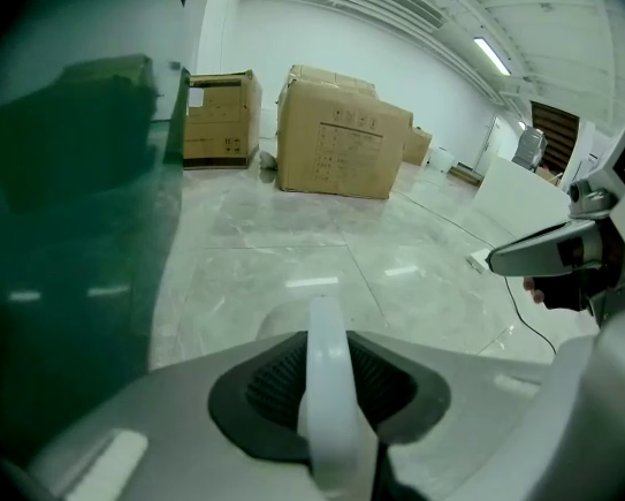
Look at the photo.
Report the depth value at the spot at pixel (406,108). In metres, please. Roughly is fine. about 2.56 m
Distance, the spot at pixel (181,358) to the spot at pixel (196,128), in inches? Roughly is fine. about 41 in
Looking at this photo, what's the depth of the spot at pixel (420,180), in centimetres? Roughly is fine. about 154 cm
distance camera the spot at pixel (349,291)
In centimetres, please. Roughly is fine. about 37 cm
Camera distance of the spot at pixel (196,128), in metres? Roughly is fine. about 0.73 m
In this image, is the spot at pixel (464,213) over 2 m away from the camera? nope
